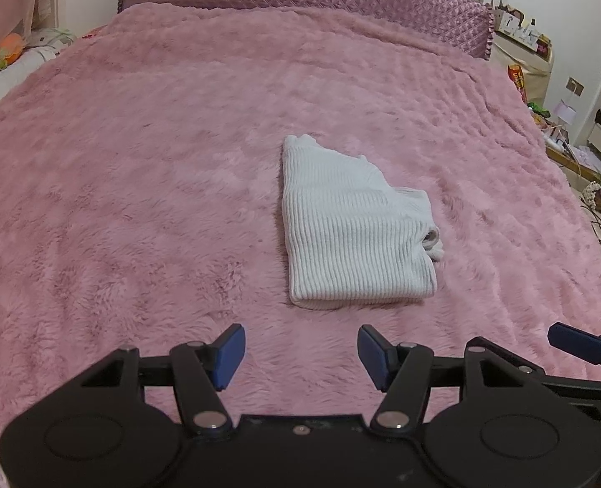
> Let me know the depth of the spot at pixel 195,206. [millimeters]
Depth: 374 mm.
> Depth of the spot at pixel 297,261 from the viewer (millimeters)?
I'd say 313 mm.
> Report the depth value at the spot at pixel 500,34. [millimeters]
Estimated at 1112 mm.
> Tell which is farther away: the spot at pixel 222,113 or the spot at pixel 145,61.
That's the spot at pixel 145,61.
